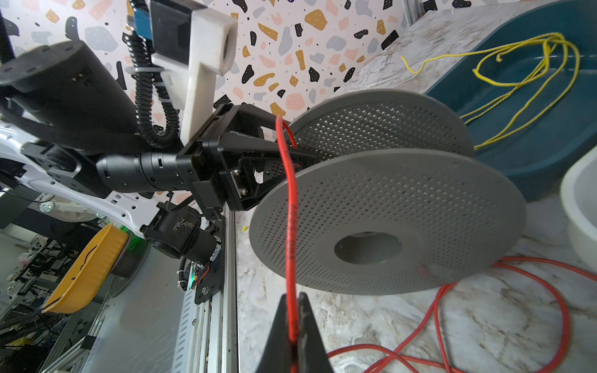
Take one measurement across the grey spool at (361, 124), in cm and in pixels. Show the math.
True size: about 13.1 cm
Edges: (290, 126), (463, 122)
Size in pixels = sqrt((463 - 290)^2 + (126 - 122)^2) = 173 px
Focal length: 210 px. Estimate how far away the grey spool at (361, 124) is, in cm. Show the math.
Depth = focal length * true size / size in pixels = 210 * 13.1 / 173 = 15.9 cm
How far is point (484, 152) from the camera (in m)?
0.264
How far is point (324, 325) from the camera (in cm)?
25.8
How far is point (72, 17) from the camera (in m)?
0.476
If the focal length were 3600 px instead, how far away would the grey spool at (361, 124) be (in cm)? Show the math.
Depth = focal length * true size / size in pixels = 3600 * 13.1 / 173 = 272.6 cm
